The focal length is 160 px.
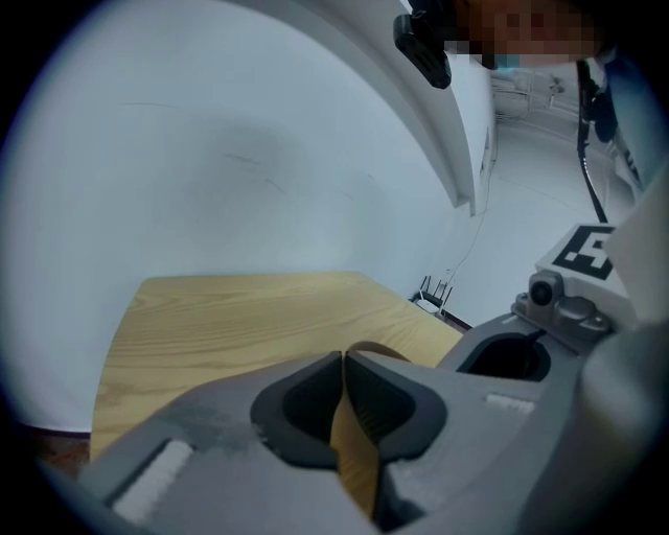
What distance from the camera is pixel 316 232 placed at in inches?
16.19

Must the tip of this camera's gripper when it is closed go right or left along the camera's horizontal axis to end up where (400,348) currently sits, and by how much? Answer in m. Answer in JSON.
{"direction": "right", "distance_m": 0.103}

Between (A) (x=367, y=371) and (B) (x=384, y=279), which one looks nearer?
(A) (x=367, y=371)

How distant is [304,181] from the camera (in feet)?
1.064

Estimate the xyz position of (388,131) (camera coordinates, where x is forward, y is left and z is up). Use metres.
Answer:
(0.385, -0.163, 0.433)

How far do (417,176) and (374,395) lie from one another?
786 mm

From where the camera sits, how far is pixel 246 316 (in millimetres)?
218

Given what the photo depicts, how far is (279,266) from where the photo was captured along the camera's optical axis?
38.5 centimetres

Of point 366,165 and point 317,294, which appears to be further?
point 366,165

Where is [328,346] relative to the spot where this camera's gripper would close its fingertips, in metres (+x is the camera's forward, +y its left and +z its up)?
(0.106, 0.018, -0.058)

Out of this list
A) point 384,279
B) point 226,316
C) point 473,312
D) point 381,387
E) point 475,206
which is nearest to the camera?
point 381,387

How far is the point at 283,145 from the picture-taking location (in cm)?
25.7

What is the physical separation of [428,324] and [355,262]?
1.068 ft

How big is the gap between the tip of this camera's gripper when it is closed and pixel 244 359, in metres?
0.135

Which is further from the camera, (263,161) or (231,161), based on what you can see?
(263,161)

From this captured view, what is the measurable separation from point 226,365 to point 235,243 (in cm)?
23.6

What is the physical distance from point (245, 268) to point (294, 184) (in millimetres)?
215

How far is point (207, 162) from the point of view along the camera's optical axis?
19.2 centimetres

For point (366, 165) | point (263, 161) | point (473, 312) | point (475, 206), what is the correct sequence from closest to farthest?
point (263, 161) < point (366, 165) < point (475, 206) < point (473, 312)

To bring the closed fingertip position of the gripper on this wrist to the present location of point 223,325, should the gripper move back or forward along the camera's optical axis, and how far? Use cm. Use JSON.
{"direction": "forward", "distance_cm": 7.6}

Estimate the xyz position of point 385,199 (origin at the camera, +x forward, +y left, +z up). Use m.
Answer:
(0.524, -0.176, 0.254)

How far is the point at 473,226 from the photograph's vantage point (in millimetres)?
1568

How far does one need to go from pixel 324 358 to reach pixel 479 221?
2.391 metres

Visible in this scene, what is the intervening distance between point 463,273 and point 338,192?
2.082m

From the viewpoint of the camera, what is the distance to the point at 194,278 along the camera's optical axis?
0.247 meters

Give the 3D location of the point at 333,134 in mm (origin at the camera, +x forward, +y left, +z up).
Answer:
(303, 5, 318)

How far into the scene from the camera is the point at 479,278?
1.595 metres
